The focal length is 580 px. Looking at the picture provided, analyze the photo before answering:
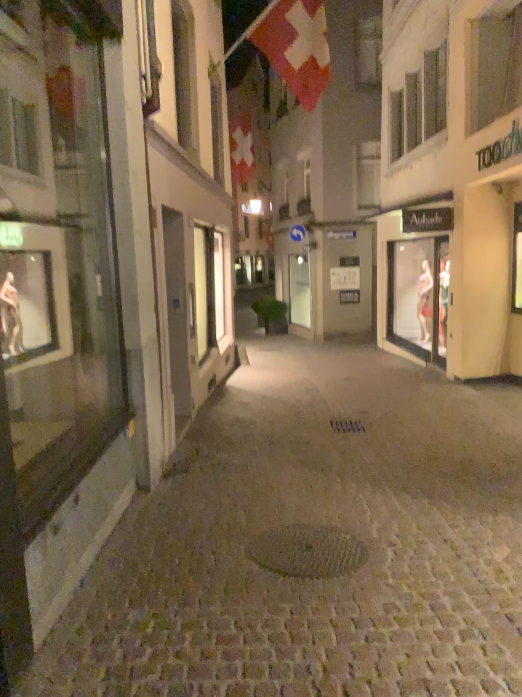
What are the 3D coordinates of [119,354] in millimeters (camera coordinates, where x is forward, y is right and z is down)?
(4285, -1034, 97)

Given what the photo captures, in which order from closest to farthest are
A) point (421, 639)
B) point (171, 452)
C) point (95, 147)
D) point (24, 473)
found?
point (421, 639) → point (24, 473) → point (95, 147) → point (171, 452)

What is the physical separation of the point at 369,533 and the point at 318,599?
0.85 meters

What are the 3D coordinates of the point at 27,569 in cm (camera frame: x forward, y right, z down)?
(256, -103, 100)

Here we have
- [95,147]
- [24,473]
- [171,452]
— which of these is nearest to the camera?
[24,473]

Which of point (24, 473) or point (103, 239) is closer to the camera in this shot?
point (24, 473)

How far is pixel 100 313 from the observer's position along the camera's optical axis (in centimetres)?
412

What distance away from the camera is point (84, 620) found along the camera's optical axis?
263cm

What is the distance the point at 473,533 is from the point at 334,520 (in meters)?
0.85

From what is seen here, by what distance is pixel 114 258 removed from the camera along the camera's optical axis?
4133mm

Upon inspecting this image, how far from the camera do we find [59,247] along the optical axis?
3.52 metres

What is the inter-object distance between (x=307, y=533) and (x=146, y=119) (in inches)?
129

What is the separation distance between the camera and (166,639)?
248 cm

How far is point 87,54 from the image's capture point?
3881 millimetres

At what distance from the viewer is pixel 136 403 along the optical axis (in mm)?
4410

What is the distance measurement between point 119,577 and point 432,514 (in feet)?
6.72

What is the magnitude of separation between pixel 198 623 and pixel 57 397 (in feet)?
7.11

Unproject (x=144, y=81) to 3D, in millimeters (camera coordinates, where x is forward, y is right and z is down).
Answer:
(4496, -896, -2002)

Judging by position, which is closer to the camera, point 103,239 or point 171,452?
point 103,239

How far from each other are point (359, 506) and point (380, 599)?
1.20 meters

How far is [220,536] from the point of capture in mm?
3535

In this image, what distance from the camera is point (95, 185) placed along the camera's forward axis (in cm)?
397
